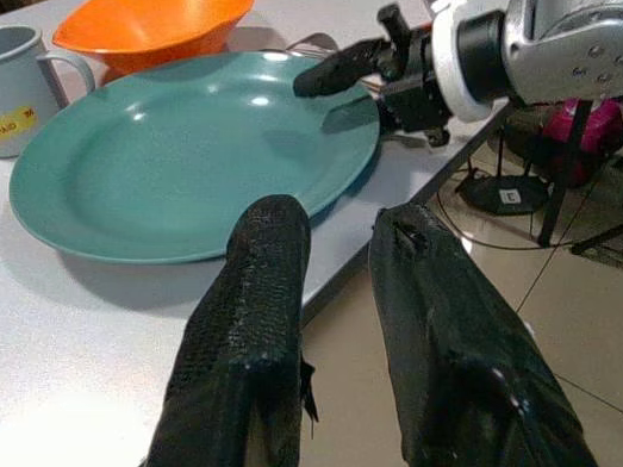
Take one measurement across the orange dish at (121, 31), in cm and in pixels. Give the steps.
Real span ≈ 15.6 cm
Edges: (53, 41), (241, 15)
Apparent span = √((241 - 53)² + (41 - 15)²) = 190 px
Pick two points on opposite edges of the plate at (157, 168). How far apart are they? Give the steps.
Real span ≈ 21.9 cm
Edges: (12, 206), (377, 112)
Apparent span = √((377 - 12)² + (206 - 112)²) = 377 px
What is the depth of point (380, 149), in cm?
32.8
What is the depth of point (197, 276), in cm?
25.0
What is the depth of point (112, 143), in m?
0.345
